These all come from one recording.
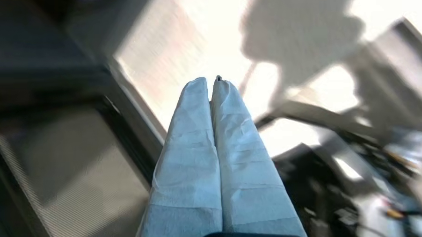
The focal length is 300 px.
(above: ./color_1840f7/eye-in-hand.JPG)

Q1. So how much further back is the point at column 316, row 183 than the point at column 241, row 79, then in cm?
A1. Around 52.9 centimeters deeper.

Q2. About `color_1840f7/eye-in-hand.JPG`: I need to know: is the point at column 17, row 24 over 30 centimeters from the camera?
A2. Yep.

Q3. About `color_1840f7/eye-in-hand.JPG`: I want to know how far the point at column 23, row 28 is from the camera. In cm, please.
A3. Its depth is about 38.6 centimeters.

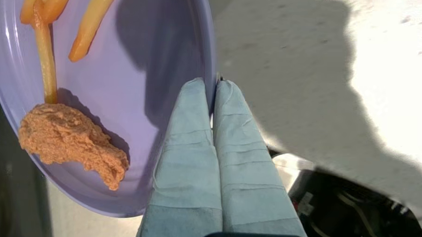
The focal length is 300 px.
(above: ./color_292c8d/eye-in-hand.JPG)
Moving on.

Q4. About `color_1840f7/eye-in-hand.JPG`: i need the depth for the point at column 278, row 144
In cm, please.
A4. Depth: 94.0 centimeters.

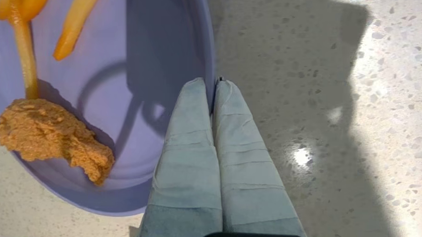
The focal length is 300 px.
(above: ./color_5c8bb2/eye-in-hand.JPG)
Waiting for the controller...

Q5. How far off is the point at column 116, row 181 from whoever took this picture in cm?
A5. 19.8 centimeters from the camera.

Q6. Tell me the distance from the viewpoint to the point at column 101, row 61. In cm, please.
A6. About 18.1 centimeters from the camera.

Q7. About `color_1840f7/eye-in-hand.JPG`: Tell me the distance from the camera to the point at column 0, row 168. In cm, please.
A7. Its depth is about 27.4 centimeters.

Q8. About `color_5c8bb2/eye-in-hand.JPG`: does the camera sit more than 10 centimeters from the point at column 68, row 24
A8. Yep.

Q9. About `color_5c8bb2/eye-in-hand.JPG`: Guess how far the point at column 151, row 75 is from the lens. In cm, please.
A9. That's 17.0 centimeters.

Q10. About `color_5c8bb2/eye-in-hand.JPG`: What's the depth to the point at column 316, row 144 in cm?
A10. The point at column 316, row 144 sits about 18.7 centimeters away.

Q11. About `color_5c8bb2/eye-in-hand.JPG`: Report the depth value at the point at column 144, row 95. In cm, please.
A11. It's roughly 17.7 centimeters from the lens.

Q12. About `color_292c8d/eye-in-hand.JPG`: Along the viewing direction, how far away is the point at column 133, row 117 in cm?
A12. It's roughly 17.8 centimeters from the lens.

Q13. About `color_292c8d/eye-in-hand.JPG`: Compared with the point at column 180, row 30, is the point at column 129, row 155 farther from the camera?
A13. Yep.

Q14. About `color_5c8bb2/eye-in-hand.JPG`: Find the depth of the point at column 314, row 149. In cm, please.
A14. Somewhere near 18.9 centimeters.

